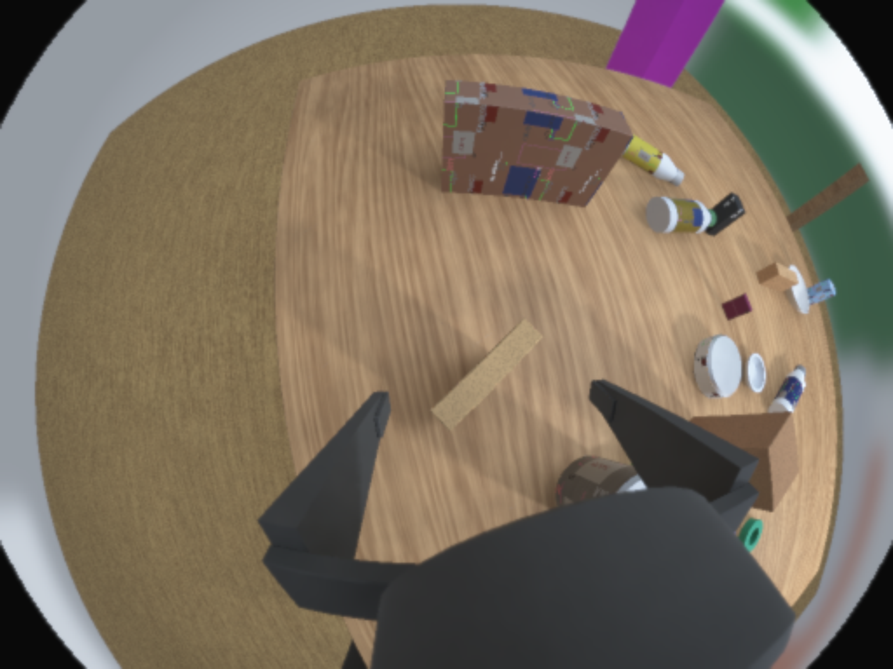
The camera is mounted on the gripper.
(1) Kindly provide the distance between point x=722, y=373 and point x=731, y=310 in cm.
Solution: 12
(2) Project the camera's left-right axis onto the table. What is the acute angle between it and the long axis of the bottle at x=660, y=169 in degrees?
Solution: 26
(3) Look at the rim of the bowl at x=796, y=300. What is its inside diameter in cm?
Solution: 11
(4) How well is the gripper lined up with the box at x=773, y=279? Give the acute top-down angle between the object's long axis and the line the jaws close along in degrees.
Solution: 5
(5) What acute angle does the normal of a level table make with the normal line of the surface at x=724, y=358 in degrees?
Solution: 0
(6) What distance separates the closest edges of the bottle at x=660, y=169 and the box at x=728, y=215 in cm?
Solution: 7
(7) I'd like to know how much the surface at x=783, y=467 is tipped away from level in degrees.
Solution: 0
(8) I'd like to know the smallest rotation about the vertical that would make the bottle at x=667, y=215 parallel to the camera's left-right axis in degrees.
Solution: 11
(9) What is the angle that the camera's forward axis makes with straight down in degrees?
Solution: 13
